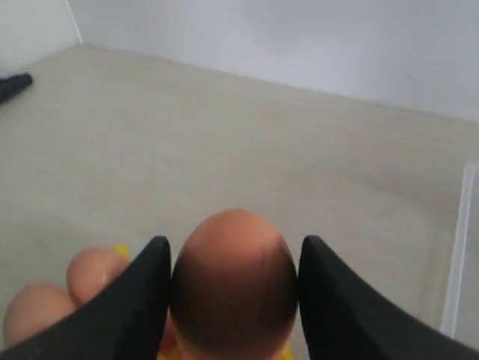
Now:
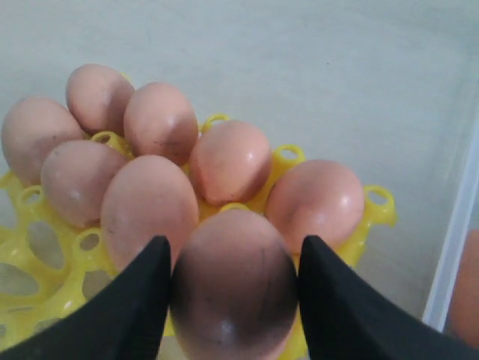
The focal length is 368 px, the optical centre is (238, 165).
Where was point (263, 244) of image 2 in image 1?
moved
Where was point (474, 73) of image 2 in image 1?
[442, 249]
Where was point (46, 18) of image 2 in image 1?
[55, 171]
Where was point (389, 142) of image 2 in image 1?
hidden
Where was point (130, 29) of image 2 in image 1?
[131, 186]
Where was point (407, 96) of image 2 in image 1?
[382, 272]
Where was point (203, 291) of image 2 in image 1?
moved
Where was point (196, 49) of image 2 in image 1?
[190, 209]
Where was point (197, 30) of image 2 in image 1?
[191, 189]
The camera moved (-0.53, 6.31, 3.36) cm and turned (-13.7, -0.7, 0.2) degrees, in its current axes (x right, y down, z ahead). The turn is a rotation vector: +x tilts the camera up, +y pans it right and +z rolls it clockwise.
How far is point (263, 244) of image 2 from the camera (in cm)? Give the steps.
Same point in image 1: it moved, so can't triangulate
Estimated depth ≈ 10.4 cm
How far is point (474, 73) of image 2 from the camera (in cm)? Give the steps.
Same point in image 1: (442, 249)
Lens distortion: small
With the camera's turn undone = (442, 249) rotated by (13.7, 0.7, -0.2) degrees = (443, 159)
Shift in y = 159 - 73 = 86 px
Pixels from centre = 159 - 165 = -6 px
Depth = (focal length · move down - pixels from centre · move ahead) / shift = (368 · 6.31 - (-6) · 3.36) / 86 = (2322.08 - (-20.16)) / 86 = 2342.24 / 86 = 27.2 cm
